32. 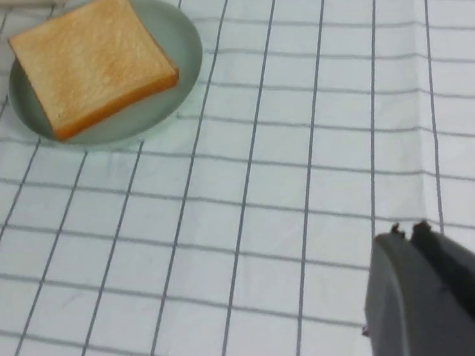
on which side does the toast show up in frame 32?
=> Left.
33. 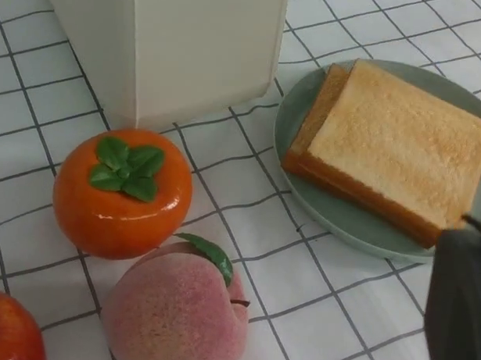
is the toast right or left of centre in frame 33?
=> Right.
